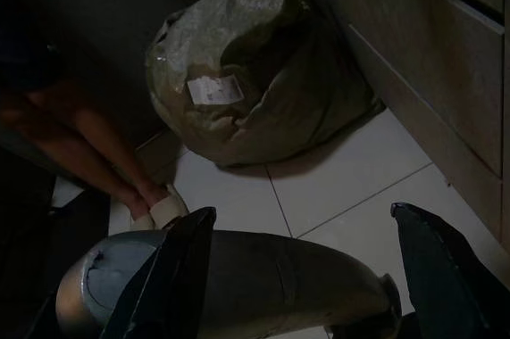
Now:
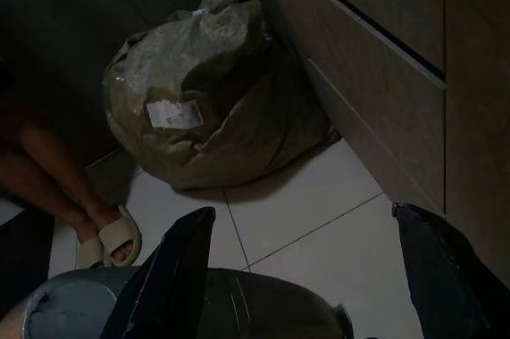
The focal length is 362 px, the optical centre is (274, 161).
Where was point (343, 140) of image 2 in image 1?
[387, 110]
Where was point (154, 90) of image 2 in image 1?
[193, 67]
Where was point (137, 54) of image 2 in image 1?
[177, 33]
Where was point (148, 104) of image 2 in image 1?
[189, 82]
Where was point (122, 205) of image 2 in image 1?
[170, 184]
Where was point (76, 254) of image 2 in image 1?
[130, 230]
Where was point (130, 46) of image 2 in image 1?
[170, 25]
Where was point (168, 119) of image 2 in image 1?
[208, 96]
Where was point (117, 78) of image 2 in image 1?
[159, 58]
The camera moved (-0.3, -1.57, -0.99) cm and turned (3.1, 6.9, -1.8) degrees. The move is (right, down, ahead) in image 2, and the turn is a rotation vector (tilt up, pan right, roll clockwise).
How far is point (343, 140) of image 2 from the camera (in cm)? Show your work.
In image 1: (387, 110)
Lens distortion: small
Corrected for the turn = (387, 110) rotated by (-3.1, -6.9, 1.8) degrees = (341, 134)
Shift in y = 134 - 140 = -6 px, too small to triangulate
Depth by eye ≈ 98.9 cm
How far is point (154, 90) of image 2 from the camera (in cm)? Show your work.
In image 1: (193, 67)
Lens distortion: small
Corrected for the turn = (193, 67) rotated by (-3.1, -6.9, 1.8) degrees = (150, 82)
Shift in y = 82 - 90 = -8 px, too small to triangulate
Depth by eye ≈ 79.1 cm
